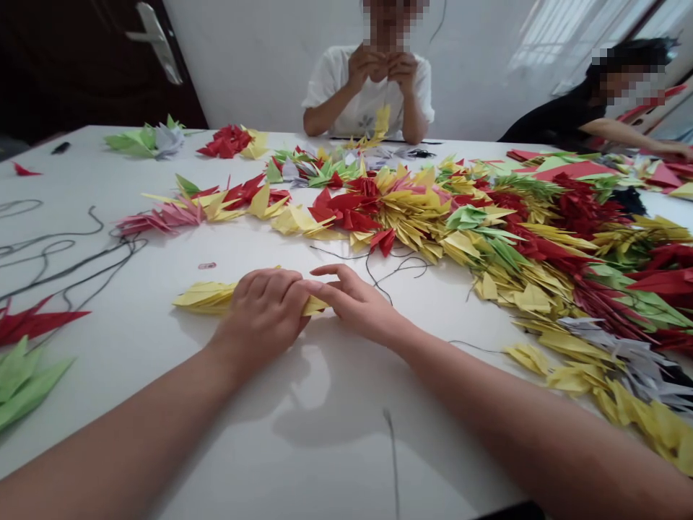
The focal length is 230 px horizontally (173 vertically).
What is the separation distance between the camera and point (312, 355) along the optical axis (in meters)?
0.237

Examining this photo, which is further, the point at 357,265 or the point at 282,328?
the point at 357,265

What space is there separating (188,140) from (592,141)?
1.770 metres

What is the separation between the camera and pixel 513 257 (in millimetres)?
318

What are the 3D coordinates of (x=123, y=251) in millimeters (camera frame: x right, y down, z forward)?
(-319, -16, 323)

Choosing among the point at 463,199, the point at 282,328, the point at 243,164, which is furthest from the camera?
the point at 243,164

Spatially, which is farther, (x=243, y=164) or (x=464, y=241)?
(x=243, y=164)

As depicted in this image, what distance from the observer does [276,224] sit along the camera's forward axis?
38.8 centimetres

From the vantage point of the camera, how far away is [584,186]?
424 mm

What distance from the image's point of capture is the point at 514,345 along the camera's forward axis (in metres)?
0.264

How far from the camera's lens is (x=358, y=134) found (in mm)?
926

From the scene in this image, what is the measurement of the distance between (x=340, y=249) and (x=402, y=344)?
217 millimetres

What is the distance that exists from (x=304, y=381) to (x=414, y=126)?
3.328 ft

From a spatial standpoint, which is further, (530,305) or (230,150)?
(230,150)

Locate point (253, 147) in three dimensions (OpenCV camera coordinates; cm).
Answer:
(-26.0, -41.4, 63.4)

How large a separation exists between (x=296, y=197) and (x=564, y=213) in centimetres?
51.7

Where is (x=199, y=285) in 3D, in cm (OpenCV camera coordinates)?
(-17.7, 4.0, 27.1)

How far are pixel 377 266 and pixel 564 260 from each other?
0.874 ft

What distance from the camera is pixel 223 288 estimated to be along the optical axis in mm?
250

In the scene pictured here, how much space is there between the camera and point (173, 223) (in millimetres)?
368

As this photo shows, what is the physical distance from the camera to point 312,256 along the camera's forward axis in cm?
34.8

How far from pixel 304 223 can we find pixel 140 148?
0.589 metres

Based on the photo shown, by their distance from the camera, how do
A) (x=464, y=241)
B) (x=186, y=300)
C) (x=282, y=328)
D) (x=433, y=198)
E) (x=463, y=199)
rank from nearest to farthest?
1. (x=282, y=328)
2. (x=186, y=300)
3. (x=464, y=241)
4. (x=433, y=198)
5. (x=463, y=199)
